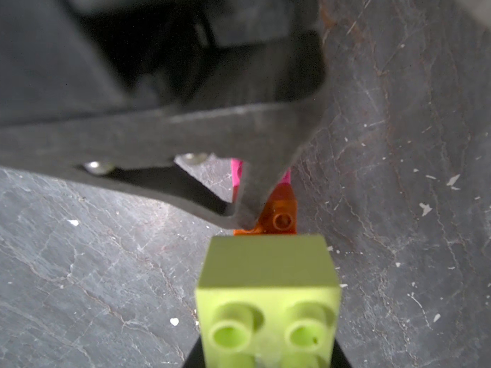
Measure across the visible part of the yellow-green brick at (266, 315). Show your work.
Real size ≈ 3.6 cm
Edge pixels: (198, 317), (337, 314)
Size in the image = √((337 − 198)² + (317 − 314)²) = 139 px
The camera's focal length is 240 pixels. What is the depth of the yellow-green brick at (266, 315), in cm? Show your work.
Distance from the camera = focal length × real size / size in the image = 240 × 3.6 / 139 = 6.2 cm
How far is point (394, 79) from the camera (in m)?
0.133
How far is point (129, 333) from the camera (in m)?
0.186
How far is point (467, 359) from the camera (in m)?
0.240
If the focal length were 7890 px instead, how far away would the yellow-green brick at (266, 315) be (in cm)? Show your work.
Distance from the camera = focal length × real size / size in the image = 7890 × 3.6 / 139 = 204.3 cm
